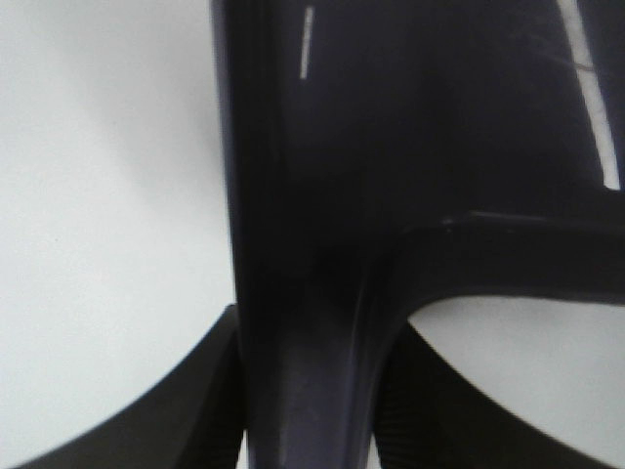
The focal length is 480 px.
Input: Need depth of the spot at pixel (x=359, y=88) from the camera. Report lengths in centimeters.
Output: 10.3 cm
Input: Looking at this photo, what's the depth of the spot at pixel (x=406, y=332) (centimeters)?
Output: 10.1 cm
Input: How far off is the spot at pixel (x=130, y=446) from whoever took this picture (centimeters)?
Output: 6.3 cm
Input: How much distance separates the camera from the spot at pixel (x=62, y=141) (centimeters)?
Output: 13.2 cm
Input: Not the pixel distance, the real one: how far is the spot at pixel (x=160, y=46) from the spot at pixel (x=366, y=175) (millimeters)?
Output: 55 mm
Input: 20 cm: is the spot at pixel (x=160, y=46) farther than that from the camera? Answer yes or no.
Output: No
